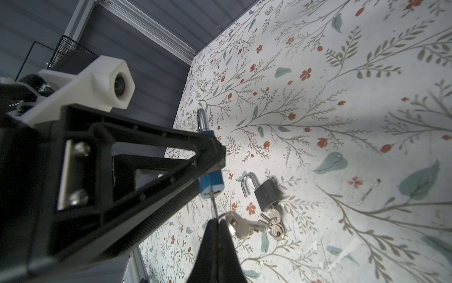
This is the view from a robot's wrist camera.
Sorting objects by depth in ascending order, with depth measured from the camera, which comes first, the blue padlock located at (211, 181) or the small dark padlock located at (266, 195)? the blue padlock
Relative to the blue padlock located at (211, 181), does the small dark padlock located at (266, 195) belong to the foreground or the background of the shot? the background
